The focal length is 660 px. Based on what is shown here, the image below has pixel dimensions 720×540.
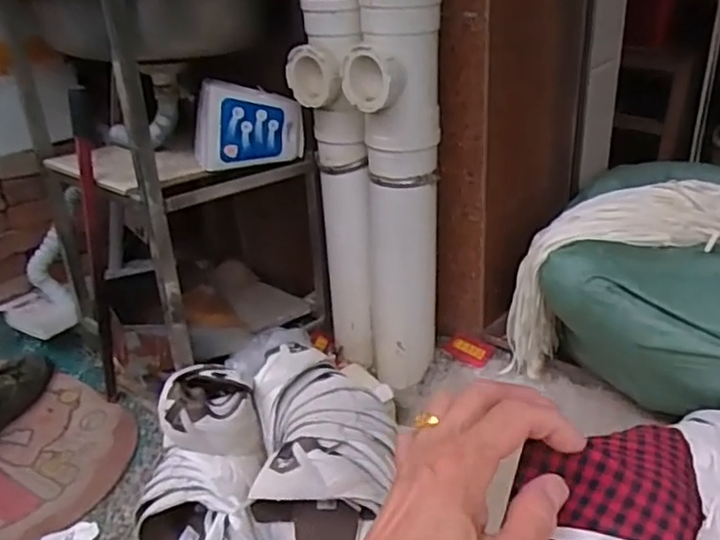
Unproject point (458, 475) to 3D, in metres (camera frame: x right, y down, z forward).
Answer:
(0.044, 0.090, 0.287)

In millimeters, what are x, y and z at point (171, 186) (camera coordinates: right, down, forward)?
(-299, -133, 1077)

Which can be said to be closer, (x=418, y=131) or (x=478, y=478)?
(x=478, y=478)

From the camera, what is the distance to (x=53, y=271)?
1.370 metres

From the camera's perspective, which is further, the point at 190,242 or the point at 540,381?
the point at 190,242

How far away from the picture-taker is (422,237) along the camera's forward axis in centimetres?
112.3

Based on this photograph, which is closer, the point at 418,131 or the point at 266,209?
the point at 418,131

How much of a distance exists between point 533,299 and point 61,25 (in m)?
0.934

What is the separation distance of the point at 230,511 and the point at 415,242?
20.23 inches

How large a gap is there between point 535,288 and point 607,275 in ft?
0.464

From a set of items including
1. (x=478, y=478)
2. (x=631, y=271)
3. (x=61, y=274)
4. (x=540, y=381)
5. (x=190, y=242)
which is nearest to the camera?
(x=478, y=478)

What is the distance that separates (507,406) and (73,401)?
1156 mm

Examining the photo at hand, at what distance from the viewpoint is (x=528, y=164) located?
1103 millimetres

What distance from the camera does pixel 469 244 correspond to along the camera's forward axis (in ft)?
3.719

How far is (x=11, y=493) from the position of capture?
1.104 metres

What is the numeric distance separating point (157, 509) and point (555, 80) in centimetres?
90.2

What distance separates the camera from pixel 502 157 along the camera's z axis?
1050 millimetres

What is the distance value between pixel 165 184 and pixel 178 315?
0.708 feet

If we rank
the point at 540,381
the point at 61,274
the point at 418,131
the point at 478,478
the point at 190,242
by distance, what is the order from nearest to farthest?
the point at 478,478 → the point at 418,131 → the point at 540,381 → the point at 61,274 → the point at 190,242

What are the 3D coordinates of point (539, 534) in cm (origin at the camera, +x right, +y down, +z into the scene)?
(8.0, 11.9, 29.0)

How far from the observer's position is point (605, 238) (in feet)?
3.133

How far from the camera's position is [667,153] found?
1419 millimetres

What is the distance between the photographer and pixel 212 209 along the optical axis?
1536 mm
